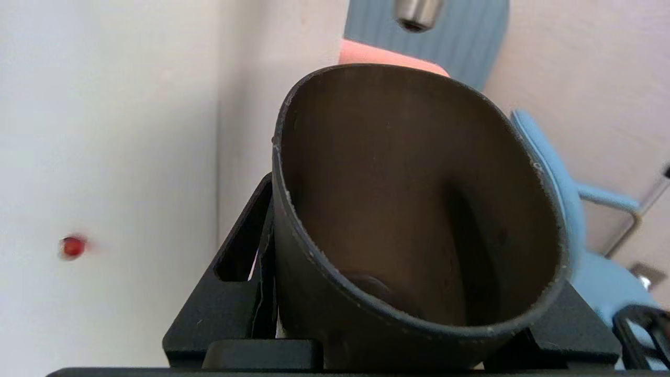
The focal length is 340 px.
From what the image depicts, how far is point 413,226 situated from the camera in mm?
133

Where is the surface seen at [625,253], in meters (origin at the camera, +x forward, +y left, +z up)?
(1.204, -1.013, -0.211)

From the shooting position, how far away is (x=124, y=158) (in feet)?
0.381

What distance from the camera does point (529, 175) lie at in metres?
0.087

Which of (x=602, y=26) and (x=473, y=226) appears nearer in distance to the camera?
(x=473, y=226)

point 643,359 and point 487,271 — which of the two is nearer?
point 487,271

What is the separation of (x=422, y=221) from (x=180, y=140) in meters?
0.093

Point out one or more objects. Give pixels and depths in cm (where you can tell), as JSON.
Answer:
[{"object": "tap nozzle", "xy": [416, 13]}, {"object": "cup", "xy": [408, 209], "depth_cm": 13.2}]

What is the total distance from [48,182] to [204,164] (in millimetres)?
49

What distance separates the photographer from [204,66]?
0.379ft

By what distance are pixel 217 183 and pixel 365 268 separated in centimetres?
7.4

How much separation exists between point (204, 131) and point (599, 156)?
1296 mm

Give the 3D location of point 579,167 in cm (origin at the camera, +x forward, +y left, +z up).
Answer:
(110.8, -78.4, 8.3)

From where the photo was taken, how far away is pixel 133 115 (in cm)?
11.1

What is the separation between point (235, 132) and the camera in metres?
0.138

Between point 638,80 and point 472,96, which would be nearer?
point 472,96

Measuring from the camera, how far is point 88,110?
105mm

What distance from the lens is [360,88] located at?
109 mm
